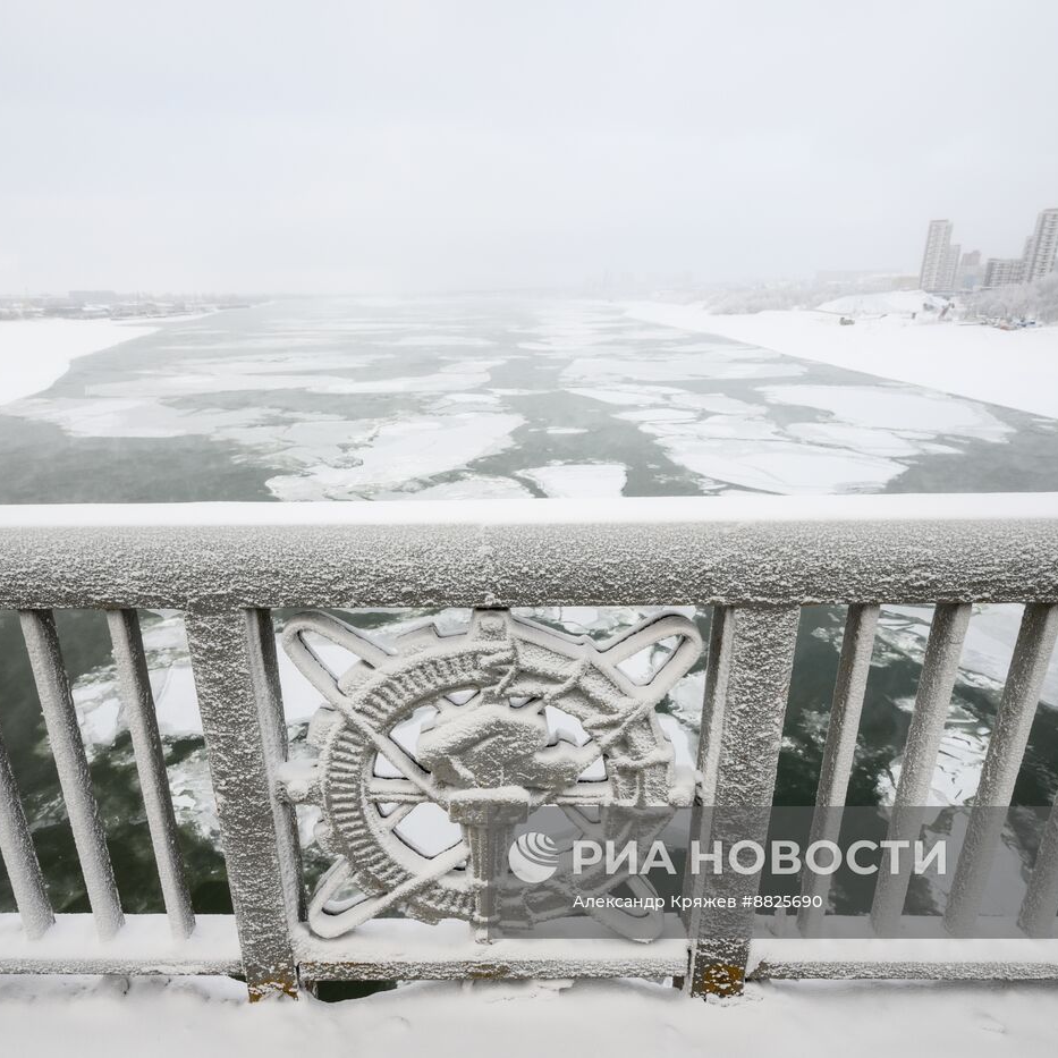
[request] How far does the camera sit from the decorative metal medallion, in centimeters?
[reply] 150 cm.
[request] How far are the railing post at 248,787 and the decorative metal medallion at 483,763 from each other, in centimeters?
[reply] 43 cm.
[request] Determine whether the railing post at 248,787 is positioned at a distance of less than 300 cm from the camera.
[reply] Yes.
